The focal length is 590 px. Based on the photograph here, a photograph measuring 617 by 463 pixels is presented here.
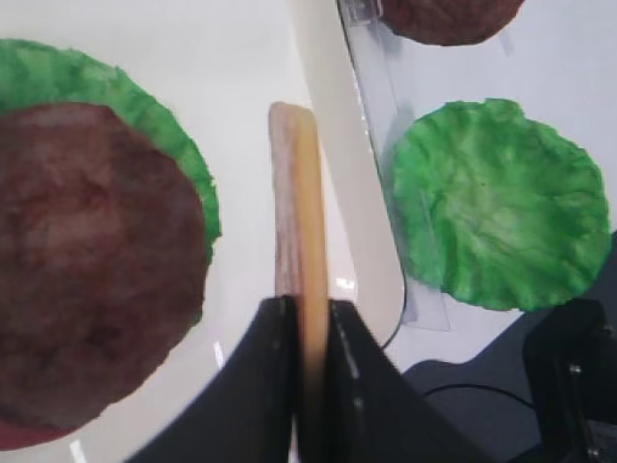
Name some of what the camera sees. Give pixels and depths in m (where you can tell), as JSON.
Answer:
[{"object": "patty", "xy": [46, 250], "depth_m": 0.166}, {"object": "cheese", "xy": [299, 201]}]

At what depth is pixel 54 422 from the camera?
0.17 m

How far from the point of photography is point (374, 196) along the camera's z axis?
0.29m

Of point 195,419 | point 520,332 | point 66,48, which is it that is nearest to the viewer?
point 195,419

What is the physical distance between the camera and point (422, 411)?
3.17 inches

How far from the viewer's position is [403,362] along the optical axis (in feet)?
1.10

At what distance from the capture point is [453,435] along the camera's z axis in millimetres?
74

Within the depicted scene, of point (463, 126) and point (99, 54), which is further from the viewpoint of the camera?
point (463, 126)

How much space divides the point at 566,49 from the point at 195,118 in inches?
13.86

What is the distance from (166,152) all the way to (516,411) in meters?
0.35

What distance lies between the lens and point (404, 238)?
0.32m

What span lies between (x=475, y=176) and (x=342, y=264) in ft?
0.27

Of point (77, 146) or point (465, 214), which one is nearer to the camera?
point (77, 146)

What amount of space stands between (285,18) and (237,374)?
22.2cm

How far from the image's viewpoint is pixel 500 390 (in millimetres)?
416

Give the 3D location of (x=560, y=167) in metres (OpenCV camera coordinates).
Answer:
(0.117, -0.030, 0.279)

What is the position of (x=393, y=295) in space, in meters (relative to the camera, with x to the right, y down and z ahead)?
(0.043, 0.032, 0.302)

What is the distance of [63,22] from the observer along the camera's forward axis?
20.9 cm
